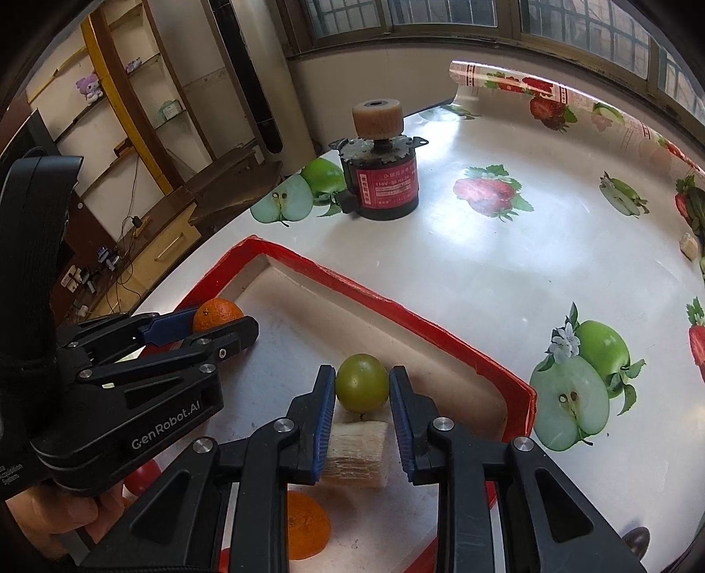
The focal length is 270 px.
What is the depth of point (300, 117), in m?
1.46
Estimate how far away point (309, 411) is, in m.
0.09
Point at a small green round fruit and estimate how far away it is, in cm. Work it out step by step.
Location: (363, 378)
Edges: (362, 353), (362, 413)
Size in the image = 413 − 353 = 60 px
Real size ≈ 2.6 cm
Distance from the camera = focal length × real size ÷ size in the image = 270 × 2.6 ÷ 60 = 11.7 cm
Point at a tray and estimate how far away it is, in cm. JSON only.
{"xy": [317, 317], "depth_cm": 16.6}
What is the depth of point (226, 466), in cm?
6.0
